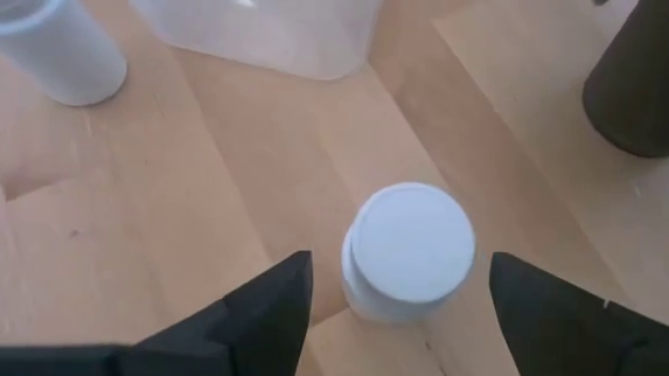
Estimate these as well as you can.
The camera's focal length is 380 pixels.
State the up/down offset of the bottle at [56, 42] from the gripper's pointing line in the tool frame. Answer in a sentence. In the gripper's frame, the bottle at [56, 42] sits relative to its pointing line, up or down, at 6.6 cm up.
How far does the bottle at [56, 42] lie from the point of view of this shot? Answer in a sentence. Measured from the camera, the bottle at [56, 42] is 15.6 cm away.
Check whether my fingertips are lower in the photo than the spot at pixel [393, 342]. No.
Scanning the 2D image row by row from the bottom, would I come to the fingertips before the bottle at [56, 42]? Yes.
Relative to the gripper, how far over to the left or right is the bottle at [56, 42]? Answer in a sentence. Measured sideways from the fingers, the position of the bottle at [56, 42] is 14.1 cm left.
